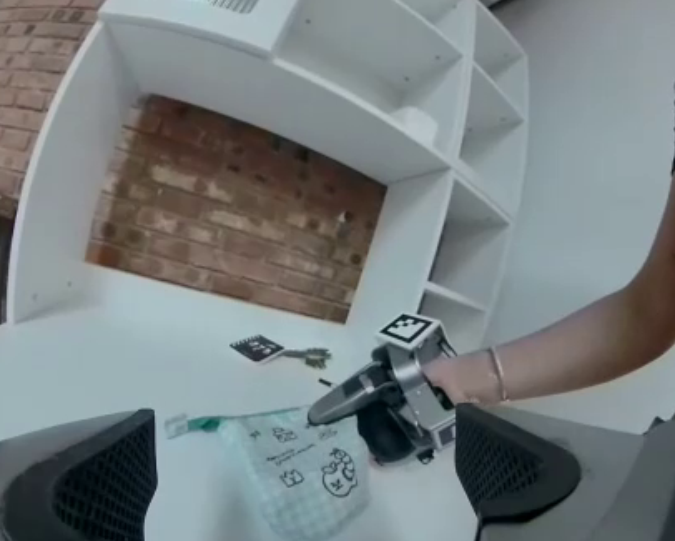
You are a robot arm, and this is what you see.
Q: Of the spot at pixel x=487, y=137 and the spot at pixel x=100, y=278, which sits deeper in the scene?
A: spot at pixel x=487, y=137
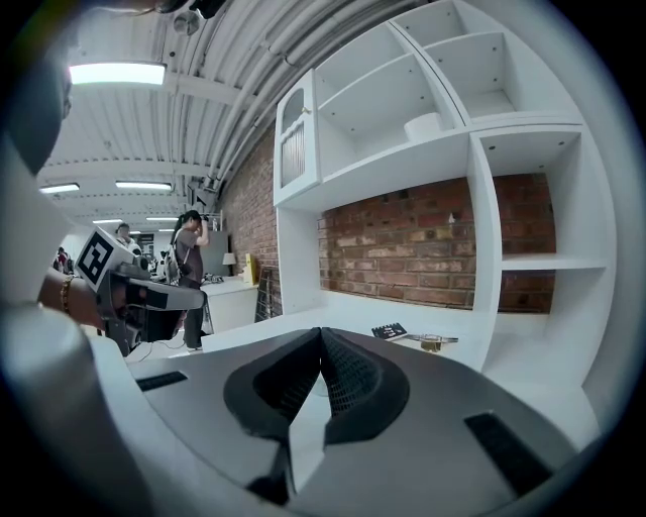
Q: Of the spot at pixel x=262, y=333 and the spot at pixel x=395, y=195, which sits deeper in the scene?
A: spot at pixel x=395, y=195
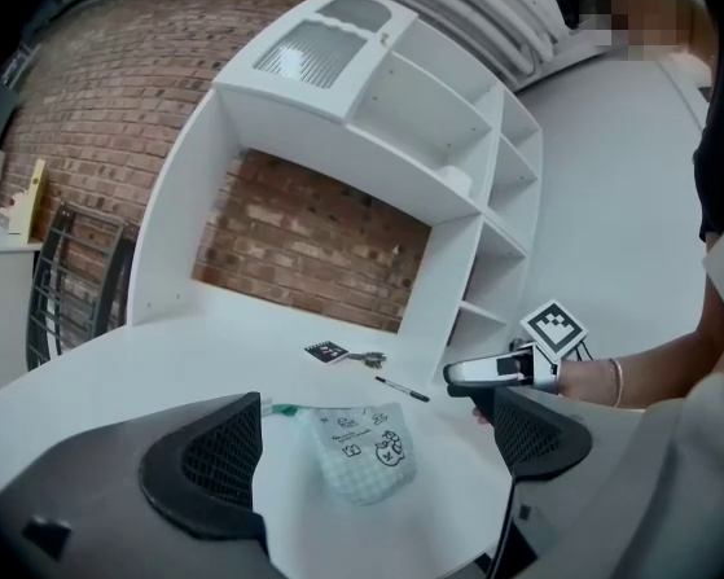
Q: Of the spot at pixel x=442, y=194 and the spot at pixel x=457, y=380, which sits deeper in the scene?
A: spot at pixel x=442, y=194
